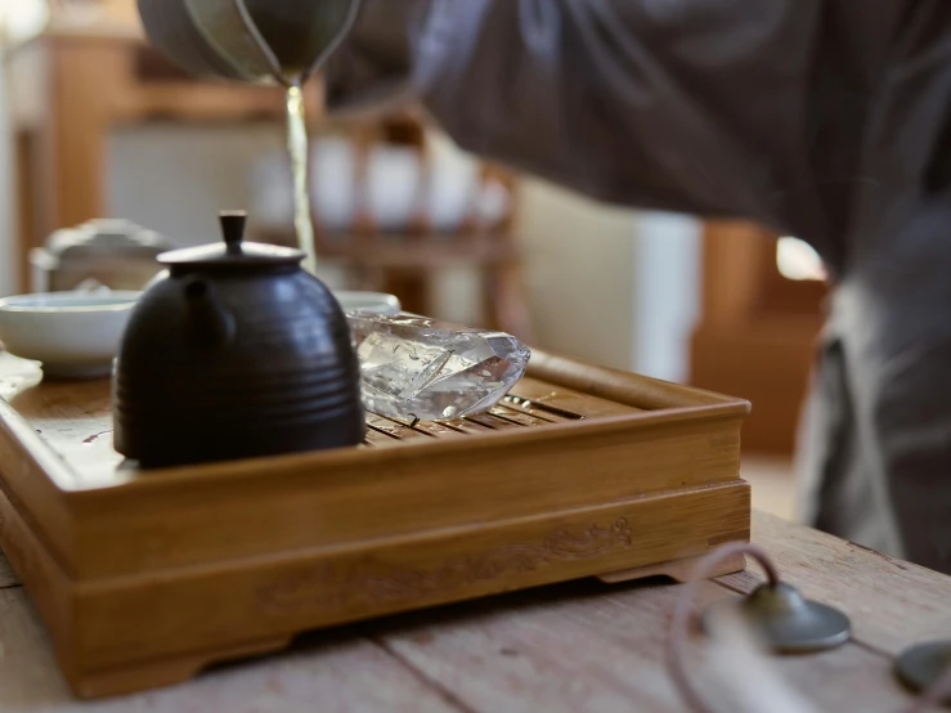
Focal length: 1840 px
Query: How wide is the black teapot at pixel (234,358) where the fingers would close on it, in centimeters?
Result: 8.7
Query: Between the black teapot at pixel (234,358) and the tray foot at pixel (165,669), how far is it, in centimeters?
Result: 11.2
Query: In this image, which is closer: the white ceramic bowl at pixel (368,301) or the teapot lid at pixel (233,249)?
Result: teapot lid
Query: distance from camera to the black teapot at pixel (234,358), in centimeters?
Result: 65.6
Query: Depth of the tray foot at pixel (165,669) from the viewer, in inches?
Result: 25.2
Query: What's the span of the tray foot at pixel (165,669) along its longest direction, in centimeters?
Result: 7.7
